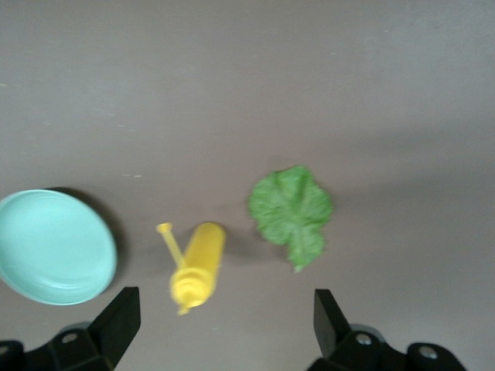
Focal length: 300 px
- the yellow squeeze bottle located at (193, 281) camera depth (cm): 32.6
- forward gripper travel left to the mint-green plate located at (57, 246) (cm): 31.4
- the mint-green plate located at (57, 246) left/right of gripper: left
- fingers to the lettuce leaf located at (291, 209) forward along the gripper's axis (cm): 28.5
